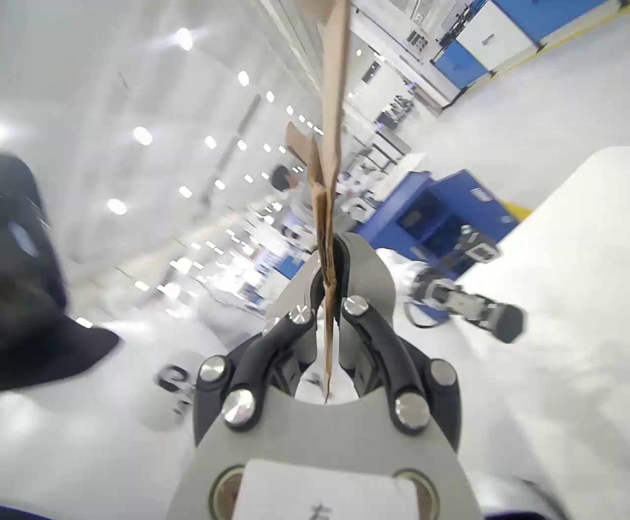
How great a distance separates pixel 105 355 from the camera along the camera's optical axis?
24.3 cm

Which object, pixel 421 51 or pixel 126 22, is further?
pixel 421 51

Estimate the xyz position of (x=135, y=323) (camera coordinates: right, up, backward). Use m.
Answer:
(-0.273, -0.115, -0.321)

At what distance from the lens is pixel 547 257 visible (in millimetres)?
527

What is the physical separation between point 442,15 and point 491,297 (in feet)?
19.84

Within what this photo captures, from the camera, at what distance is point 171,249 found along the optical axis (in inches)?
191.72

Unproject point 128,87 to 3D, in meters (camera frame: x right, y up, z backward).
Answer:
(-2.406, 1.926, -2.656)

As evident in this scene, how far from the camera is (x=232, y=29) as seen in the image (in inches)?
133.09

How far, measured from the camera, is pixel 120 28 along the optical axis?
220.6 centimetres

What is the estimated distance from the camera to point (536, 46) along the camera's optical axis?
318.1cm

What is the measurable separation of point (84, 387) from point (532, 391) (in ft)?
2.12

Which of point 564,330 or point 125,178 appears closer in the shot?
point 564,330

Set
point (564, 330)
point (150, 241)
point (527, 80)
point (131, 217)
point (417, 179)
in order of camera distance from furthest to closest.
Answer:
point (150, 241) > point (131, 217) > point (527, 80) > point (417, 179) > point (564, 330)

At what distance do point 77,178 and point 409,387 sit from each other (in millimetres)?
4233

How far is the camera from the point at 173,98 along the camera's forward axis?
3256 mm

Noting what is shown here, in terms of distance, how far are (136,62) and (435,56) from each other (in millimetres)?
5233

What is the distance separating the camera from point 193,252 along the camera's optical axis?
513.4 centimetres

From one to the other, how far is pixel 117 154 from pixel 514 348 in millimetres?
4357

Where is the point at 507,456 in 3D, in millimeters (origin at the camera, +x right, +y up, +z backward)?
(304, -352, -350)

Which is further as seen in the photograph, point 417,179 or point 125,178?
point 125,178

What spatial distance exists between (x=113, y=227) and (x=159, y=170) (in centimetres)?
119.8

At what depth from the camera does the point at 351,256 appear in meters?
0.10

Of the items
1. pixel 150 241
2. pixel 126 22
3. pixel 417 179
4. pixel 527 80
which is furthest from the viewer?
pixel 150 241
